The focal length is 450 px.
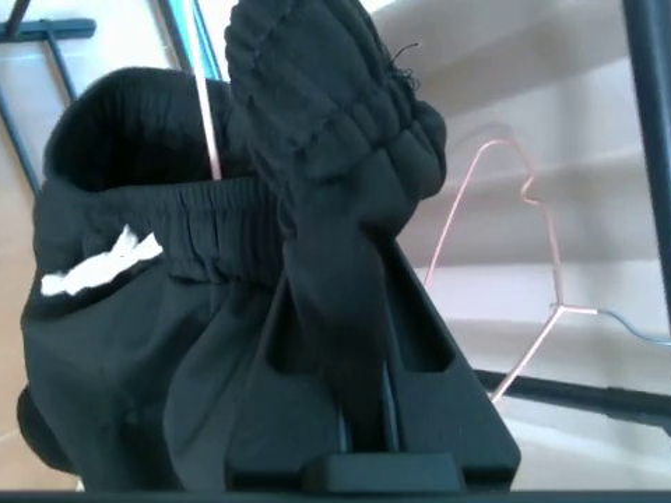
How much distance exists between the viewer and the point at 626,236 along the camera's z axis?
521mm

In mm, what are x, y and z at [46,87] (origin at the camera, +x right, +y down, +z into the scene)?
(-695, -396, 1033)

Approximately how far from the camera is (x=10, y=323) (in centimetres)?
96.5

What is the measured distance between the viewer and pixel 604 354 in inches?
22.68

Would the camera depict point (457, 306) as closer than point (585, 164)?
No

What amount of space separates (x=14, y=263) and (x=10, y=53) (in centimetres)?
48.5

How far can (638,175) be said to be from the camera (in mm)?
501

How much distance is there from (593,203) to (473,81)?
215 mm

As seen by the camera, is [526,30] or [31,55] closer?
[526,30]

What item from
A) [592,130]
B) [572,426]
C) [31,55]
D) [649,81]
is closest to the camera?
[649,81]

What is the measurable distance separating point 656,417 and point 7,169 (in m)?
1.210

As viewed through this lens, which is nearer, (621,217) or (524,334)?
(621,217)

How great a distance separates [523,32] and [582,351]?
15.82 inches

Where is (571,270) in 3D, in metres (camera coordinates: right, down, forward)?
(0.291, 0.023, 0.577)

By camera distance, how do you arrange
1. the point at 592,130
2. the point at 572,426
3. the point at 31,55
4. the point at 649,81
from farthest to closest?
1. the point at 31,55
2. the point at 572,426
3. the point at 592,130
4. the point at 649,81

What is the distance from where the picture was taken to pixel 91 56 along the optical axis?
1107mm

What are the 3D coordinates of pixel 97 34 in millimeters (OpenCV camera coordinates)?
(-617, -563, 1119)

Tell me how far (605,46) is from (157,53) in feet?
3.709

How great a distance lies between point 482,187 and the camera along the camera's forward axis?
2.153 feet

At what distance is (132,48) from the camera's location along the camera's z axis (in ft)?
3.874

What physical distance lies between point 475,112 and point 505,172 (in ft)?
0.294

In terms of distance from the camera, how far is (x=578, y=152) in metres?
0.535

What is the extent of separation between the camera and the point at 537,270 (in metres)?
0.602
